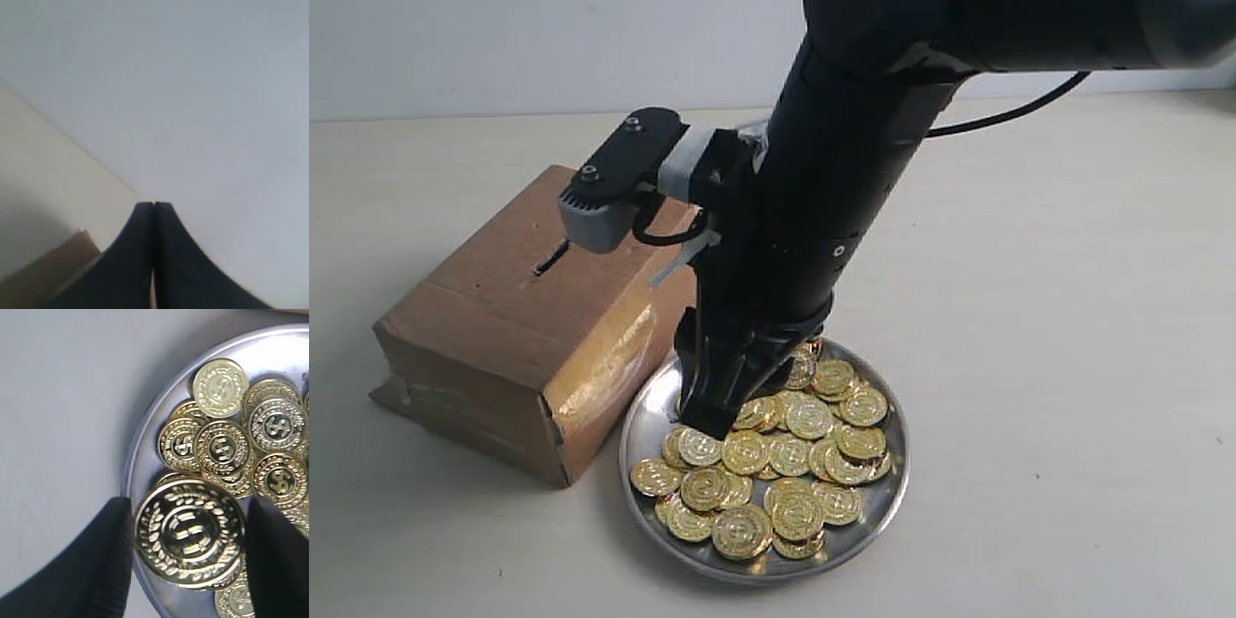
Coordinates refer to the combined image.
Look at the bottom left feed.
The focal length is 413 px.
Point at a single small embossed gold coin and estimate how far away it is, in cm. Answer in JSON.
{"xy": [190, 537], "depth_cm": 12.5}
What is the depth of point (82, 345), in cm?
26.4
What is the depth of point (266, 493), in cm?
24.3
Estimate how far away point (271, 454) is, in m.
0.243
